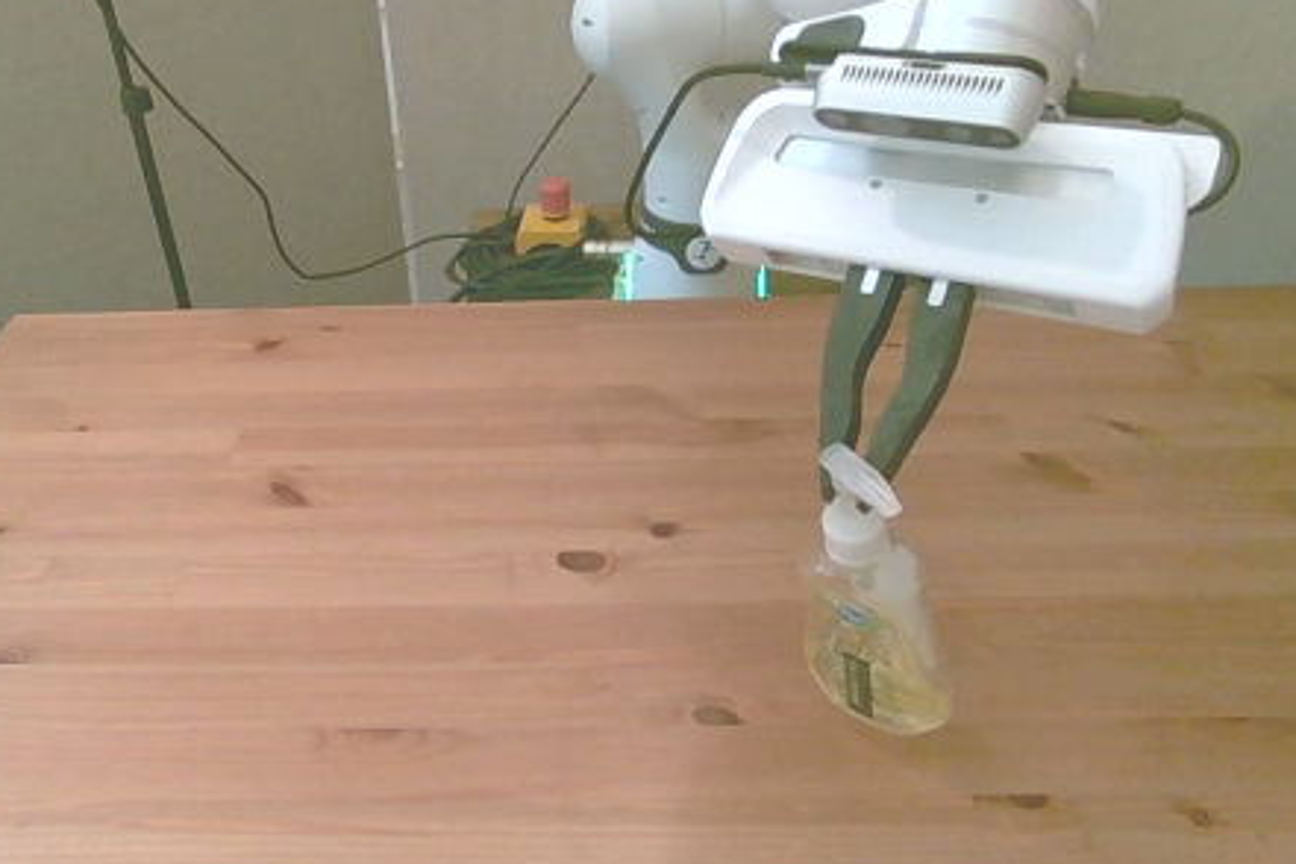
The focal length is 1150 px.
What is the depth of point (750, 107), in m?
0.533
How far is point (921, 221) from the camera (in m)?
0.484
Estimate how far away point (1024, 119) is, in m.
0.476
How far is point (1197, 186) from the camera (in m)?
0.449
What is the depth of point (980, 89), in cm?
47.7
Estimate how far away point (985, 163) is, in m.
0.480
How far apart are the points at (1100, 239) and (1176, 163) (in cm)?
4.0
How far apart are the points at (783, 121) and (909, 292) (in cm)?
10.2
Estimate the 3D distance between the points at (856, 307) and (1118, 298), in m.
0.100
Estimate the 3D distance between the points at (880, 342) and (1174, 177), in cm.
12.5
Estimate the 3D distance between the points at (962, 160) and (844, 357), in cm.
9.6
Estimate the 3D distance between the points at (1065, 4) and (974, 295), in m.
0.123
